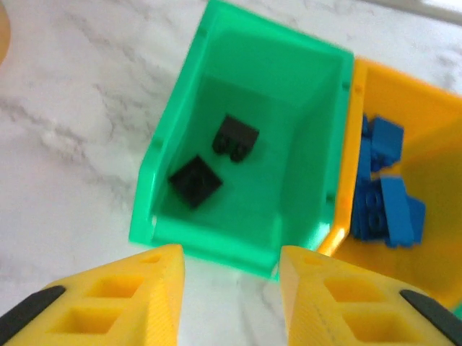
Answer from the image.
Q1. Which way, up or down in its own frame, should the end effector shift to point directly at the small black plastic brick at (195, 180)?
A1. It's down in the gripper's frame.

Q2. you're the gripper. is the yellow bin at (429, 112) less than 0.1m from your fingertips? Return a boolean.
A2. false

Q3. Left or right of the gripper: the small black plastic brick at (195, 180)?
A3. That's left.

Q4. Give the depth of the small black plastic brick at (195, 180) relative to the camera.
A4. That's 0.22m.

